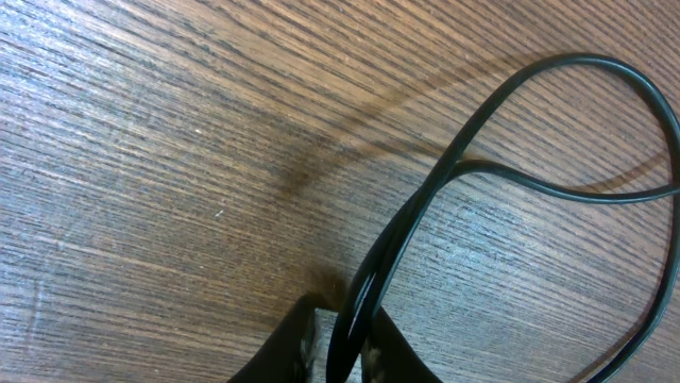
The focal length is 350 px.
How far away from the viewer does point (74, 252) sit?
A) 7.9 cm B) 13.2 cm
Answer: A
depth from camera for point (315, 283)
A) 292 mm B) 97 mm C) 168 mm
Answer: B
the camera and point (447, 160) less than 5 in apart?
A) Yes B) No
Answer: A
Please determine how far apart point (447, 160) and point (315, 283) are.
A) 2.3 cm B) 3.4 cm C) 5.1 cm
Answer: C
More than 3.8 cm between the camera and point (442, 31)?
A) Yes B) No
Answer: A
